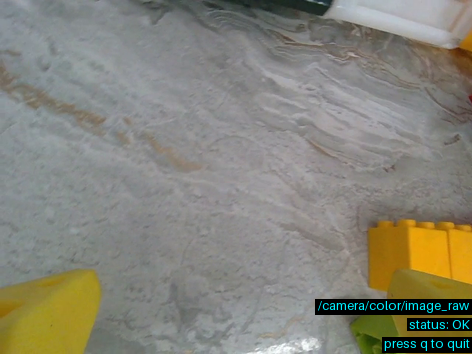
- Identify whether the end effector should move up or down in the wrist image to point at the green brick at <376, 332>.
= down
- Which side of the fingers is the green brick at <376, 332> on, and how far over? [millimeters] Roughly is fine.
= right 74
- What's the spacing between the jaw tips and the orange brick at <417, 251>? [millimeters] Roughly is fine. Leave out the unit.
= 122
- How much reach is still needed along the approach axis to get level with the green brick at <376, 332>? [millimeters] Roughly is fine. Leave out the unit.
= 38
